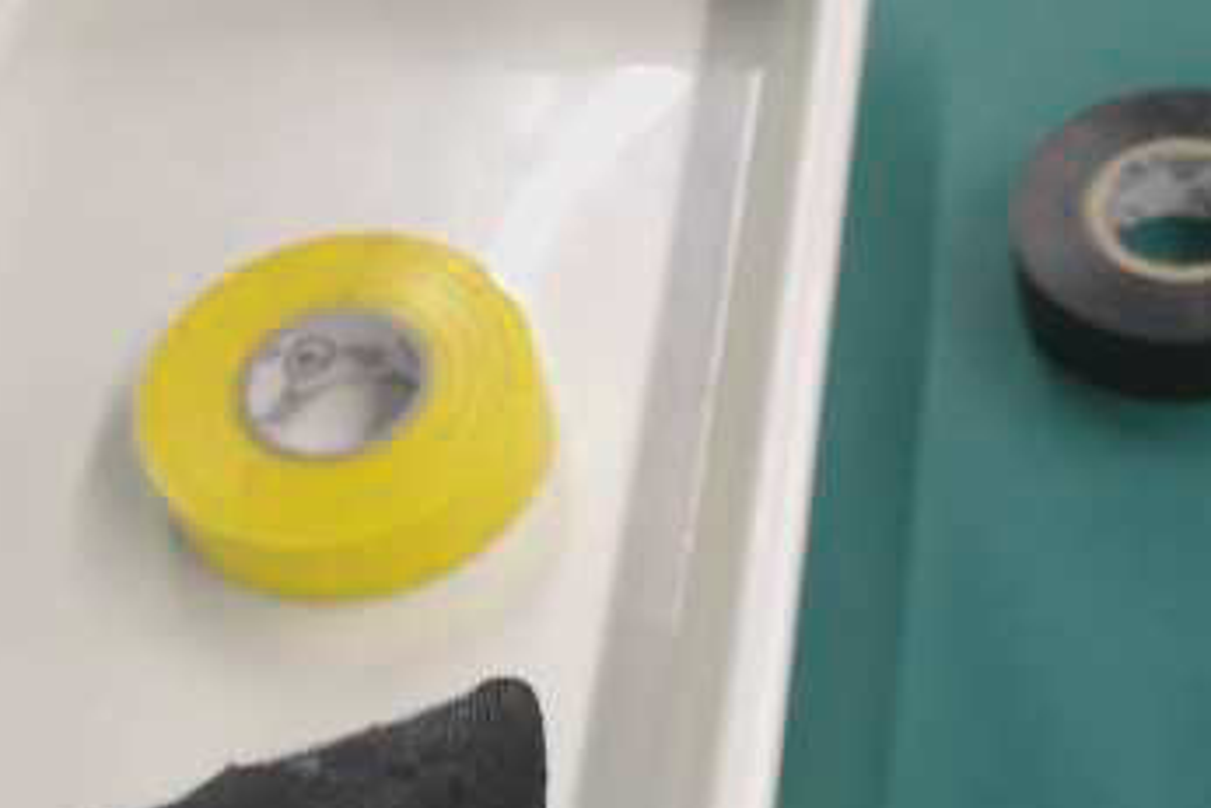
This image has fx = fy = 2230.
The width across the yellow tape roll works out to 7.2 centimeters.
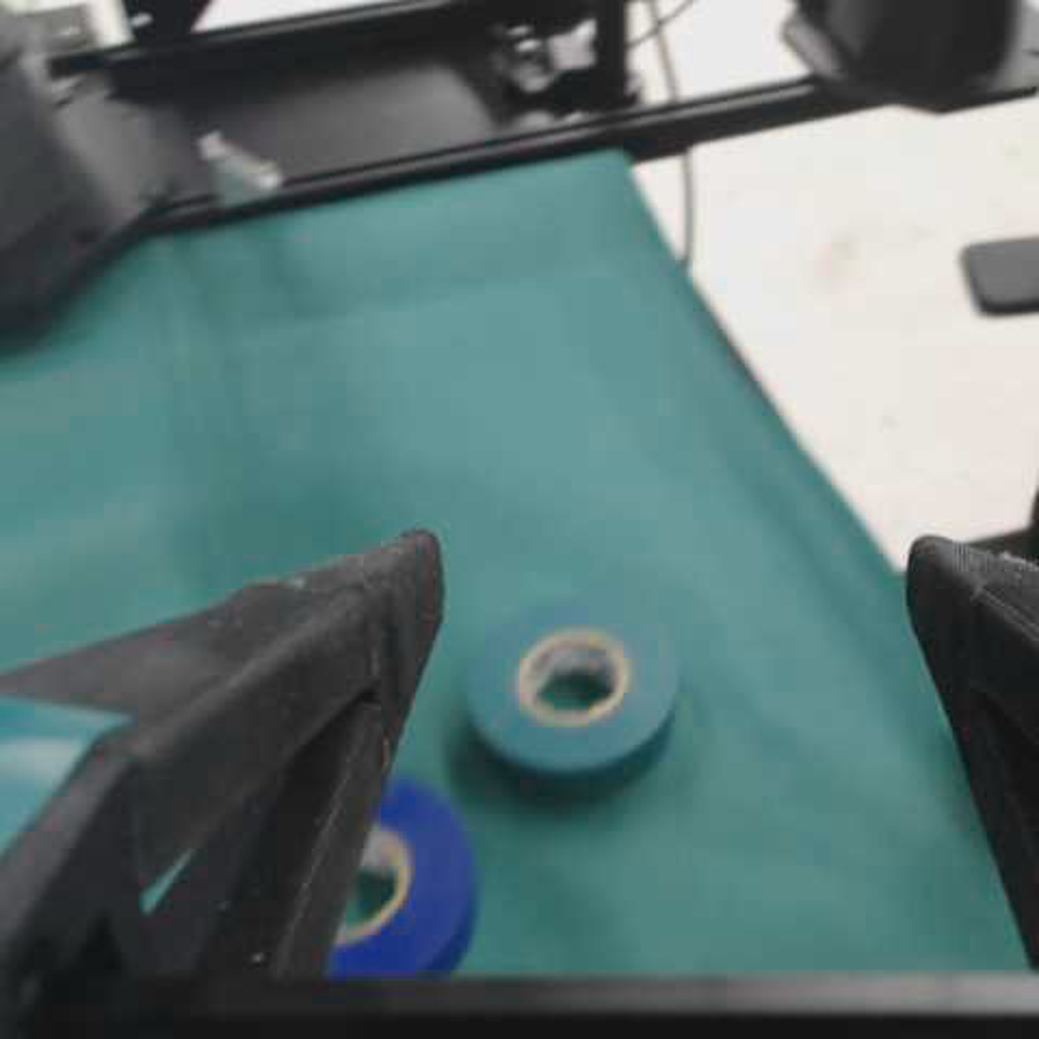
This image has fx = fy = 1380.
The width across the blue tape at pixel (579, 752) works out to 7.0 centimeters.
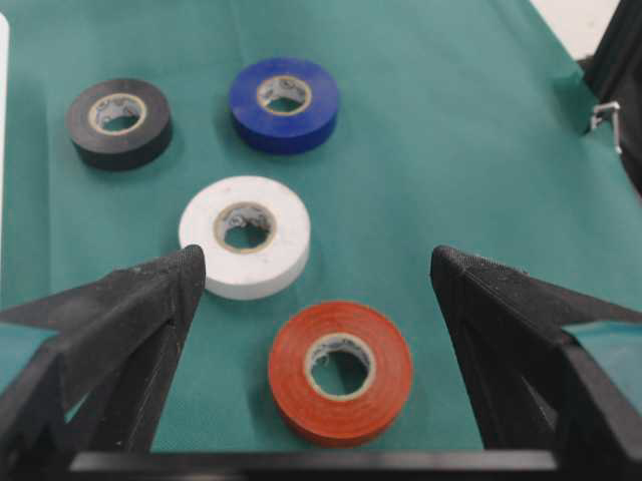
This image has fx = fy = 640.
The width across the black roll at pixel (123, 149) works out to 6.5 centimeters.
